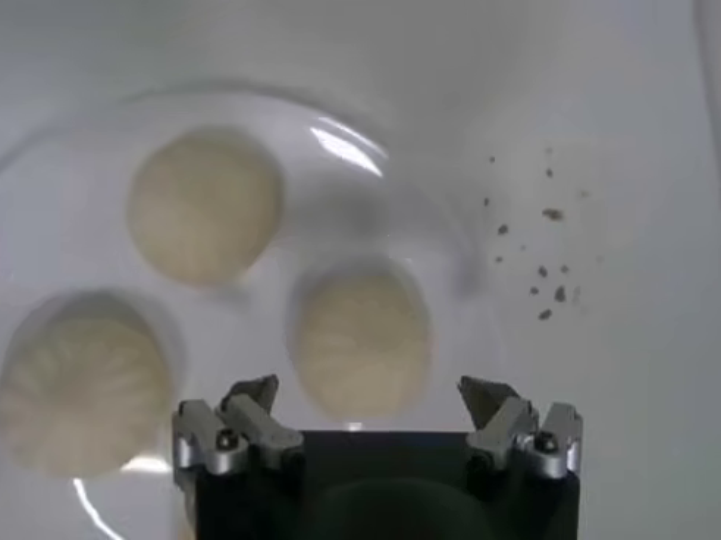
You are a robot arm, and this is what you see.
[request] Depth reading at the baozi @ (360, 342)? Reply in plain English.
[reply] Seen from the camera, the baozi @ (360, 342) lies at a depth of 28.8 cm.
[request] closer to camera: the spot at (128, 360) or the spot at (570, 110)? Reply in plain English.
[reply] Looking at the spot at (128, 360) and the spot at (570, 110), what sits nearer the lens is the spot at (128, 360).
[request] Quick one: depth of the spot at (448, 248)? Reply in plain English.
[reply] The spot at (448, 248) is at a depth of 29.3 cm.
[request] camera to the spot at (156, 342) distance pls
Reply in plain English.
[reply] The camera sees the spot at (156, 342) at a depth of 26.6 cm.
